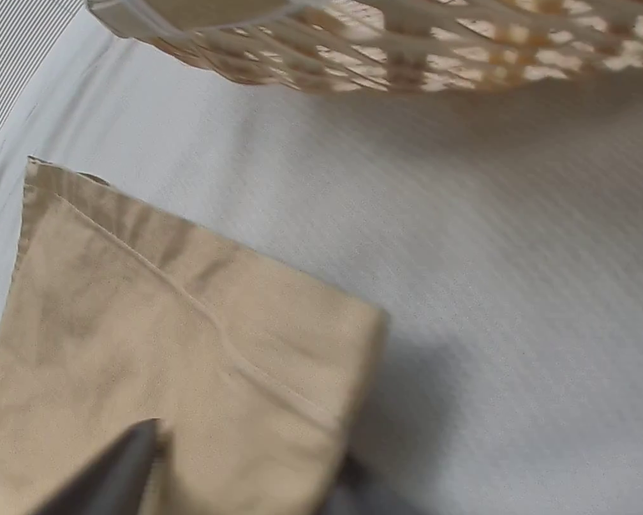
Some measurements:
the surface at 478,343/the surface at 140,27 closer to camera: the surface at 140,27
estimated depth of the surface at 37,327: 108 mm
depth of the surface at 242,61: 68 mm
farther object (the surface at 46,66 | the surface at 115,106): the surface at 46,66
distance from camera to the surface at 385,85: 73 mm
